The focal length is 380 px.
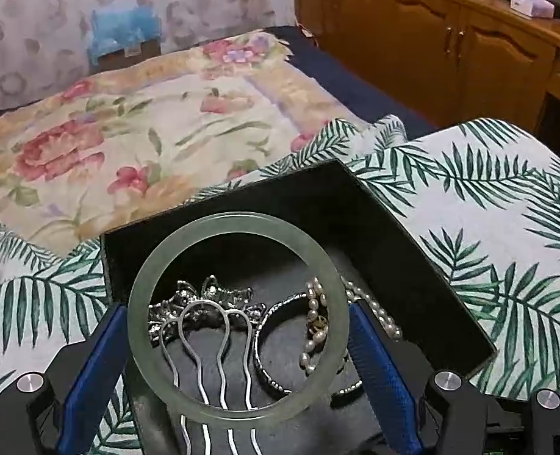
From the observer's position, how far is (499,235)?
0.758ft

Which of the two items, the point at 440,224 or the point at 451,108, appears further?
the point at 451,108

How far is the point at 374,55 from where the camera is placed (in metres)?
1.56

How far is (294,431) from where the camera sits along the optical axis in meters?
0.15

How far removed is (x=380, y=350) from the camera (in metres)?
0.09

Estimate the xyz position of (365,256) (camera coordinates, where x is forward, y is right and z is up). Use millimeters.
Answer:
(193, 45, -15)

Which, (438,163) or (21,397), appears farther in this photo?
(438,163)

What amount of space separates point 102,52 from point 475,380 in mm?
1888

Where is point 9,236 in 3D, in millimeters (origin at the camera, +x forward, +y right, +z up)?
(492, -434, -19)

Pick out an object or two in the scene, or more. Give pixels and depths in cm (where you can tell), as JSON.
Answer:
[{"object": "bed", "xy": [119, 138], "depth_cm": 84.7}, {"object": "pale green bangle", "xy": [239, 318]}, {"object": "black jewelry box", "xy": [393, 223], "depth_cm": 16.4}, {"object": "palm-leaf cloth", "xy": [515, 211], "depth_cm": 24.6}]

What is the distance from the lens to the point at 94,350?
0.09m

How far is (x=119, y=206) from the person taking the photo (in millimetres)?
663

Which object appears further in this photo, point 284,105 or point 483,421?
point 284,105

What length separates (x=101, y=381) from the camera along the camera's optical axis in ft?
0.27

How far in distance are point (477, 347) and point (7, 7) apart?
201.1cm

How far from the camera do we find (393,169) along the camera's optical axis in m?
0.28

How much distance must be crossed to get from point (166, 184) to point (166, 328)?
1.868 ft

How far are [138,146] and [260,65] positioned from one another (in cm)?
51.1
